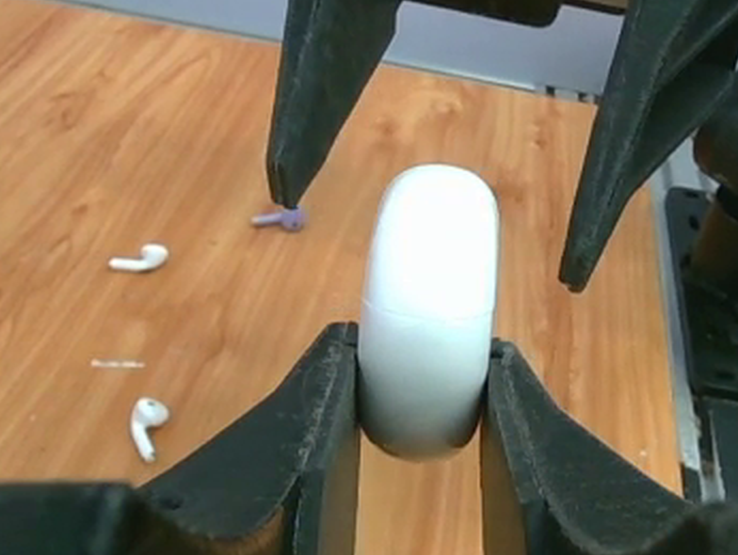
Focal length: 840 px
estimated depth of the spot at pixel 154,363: 17.4 in
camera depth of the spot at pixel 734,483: 16.3 in
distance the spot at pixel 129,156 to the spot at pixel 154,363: 7.6 in
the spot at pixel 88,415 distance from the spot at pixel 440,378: 13.1 in
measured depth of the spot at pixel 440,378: 4.6 in
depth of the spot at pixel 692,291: 20.1 in
